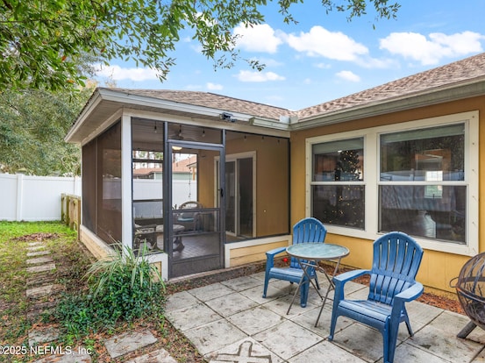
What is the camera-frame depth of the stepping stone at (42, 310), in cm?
333.0
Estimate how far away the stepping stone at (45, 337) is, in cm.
271.7
